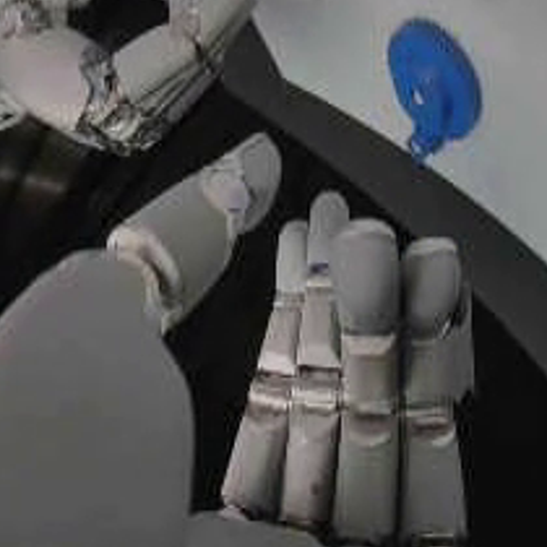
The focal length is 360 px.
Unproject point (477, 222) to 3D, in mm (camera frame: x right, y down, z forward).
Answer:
(168, -35, 267)

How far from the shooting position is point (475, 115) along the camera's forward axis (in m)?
0.171

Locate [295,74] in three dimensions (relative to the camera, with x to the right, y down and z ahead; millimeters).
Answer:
(29, -179, 377)

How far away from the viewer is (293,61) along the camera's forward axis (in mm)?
356

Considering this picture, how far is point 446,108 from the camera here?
17.7cm

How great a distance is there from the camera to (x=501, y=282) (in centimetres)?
28.3

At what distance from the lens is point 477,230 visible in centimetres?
27.3

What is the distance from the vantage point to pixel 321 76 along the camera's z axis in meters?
0.324

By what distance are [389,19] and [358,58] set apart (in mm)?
62

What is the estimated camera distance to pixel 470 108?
16.6cm

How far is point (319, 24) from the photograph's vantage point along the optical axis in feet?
0.847

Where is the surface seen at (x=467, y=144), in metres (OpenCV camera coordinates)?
(0.123, -0.066, 0.203)

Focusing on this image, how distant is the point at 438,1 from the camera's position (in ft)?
0.483

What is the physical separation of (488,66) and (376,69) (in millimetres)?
101
